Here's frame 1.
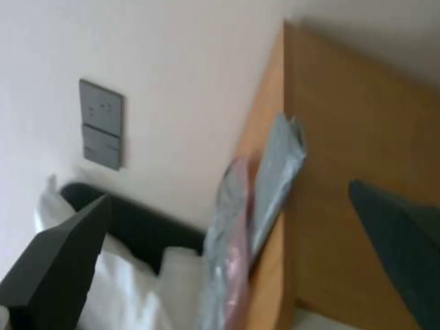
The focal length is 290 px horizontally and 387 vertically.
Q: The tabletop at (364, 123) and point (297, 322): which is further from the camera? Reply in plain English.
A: It's the tabletop at (364, 123).
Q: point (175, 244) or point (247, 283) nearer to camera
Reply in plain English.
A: It's point (247, 283).
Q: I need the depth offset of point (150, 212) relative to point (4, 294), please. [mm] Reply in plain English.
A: Close to 711 millimetres.
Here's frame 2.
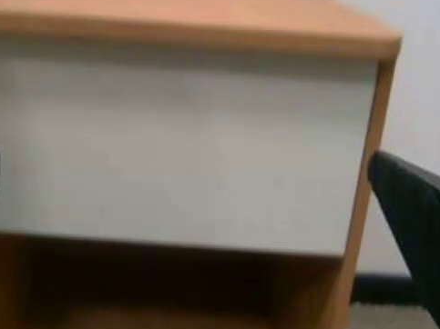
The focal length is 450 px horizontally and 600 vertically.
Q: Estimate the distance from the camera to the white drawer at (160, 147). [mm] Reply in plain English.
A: Close to 395 millimetres.
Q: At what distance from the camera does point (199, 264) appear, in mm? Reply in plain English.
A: About 789 millimetres.
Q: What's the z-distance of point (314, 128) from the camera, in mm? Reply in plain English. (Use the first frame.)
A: 341 millimetres.
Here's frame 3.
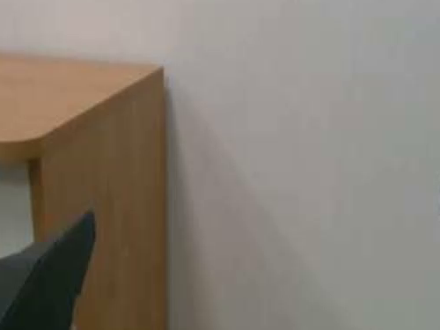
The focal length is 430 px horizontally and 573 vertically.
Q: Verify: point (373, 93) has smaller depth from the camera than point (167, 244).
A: Yes.
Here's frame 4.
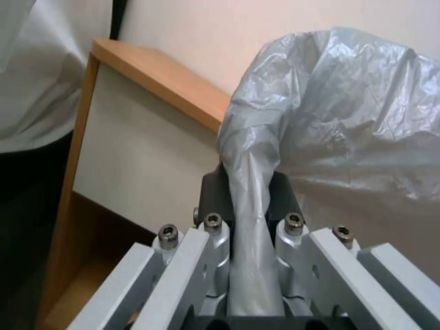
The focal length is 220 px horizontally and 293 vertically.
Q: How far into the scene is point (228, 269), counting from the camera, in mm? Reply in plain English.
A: It's about 98 millimetres away.
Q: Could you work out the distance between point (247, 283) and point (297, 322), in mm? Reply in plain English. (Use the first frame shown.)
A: Estimated: 53 millimetres.
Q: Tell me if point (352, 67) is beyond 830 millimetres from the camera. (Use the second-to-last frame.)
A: No.
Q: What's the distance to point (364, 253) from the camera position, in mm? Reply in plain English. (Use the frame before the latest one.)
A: Roughly 688 millimetres.
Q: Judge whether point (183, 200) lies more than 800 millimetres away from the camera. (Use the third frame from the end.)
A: No.
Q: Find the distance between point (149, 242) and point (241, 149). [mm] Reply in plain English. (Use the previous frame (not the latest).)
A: Somewhere around 179 millimetres.
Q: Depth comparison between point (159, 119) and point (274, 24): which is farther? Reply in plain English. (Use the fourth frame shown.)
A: Farther: point (274, 24)
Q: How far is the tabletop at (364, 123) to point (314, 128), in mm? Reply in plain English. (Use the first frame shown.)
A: approx 83 millimetres
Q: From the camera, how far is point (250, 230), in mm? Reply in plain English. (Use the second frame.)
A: 433 millimetres.
